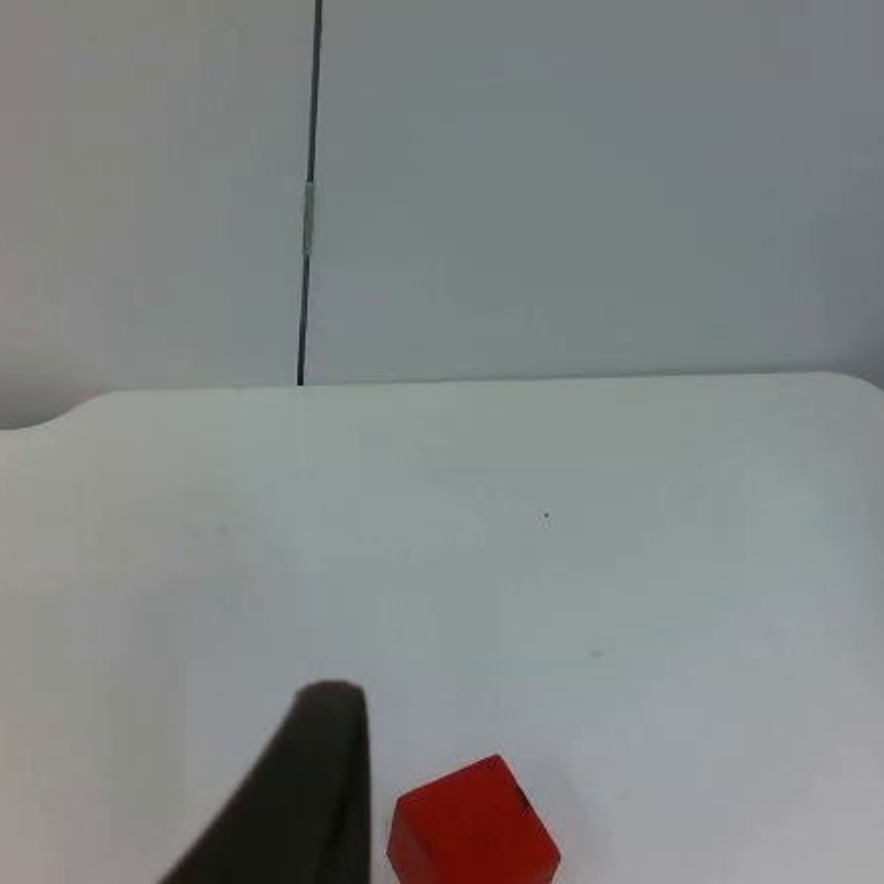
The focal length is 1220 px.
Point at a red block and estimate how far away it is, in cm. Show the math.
Location: (475, 826)
Edge pixels: (392, 819), (541, 819)
Span in pixels = 541 - 392 = 149 px
Physical span: about 6.0 cm
Distance from the camera = focal length * physical span / span in pixels = 1220 * 6.0 / 149 = 49.1 cm
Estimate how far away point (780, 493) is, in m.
0.725
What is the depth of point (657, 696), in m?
0.608
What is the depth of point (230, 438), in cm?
70.5
